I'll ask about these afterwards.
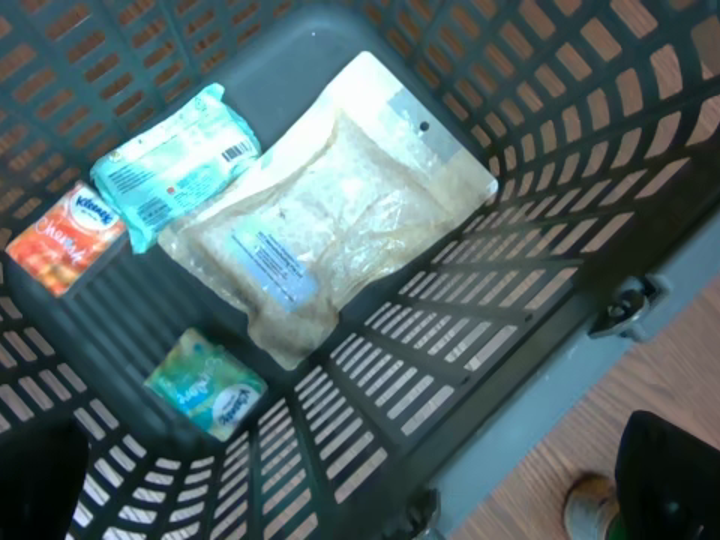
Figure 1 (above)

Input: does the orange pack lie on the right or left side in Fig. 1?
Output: left
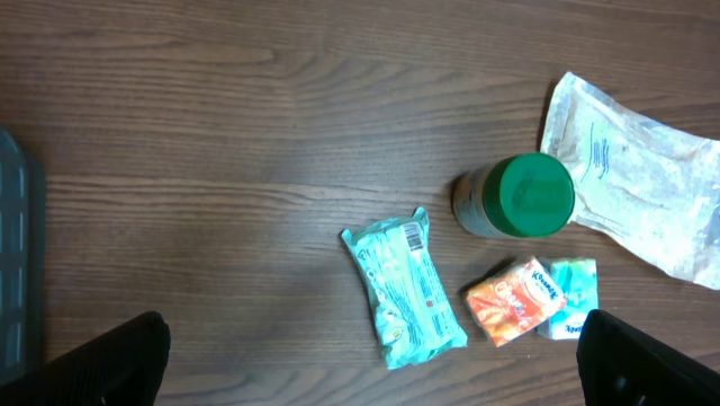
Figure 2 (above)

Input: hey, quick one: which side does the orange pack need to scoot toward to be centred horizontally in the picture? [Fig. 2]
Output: left
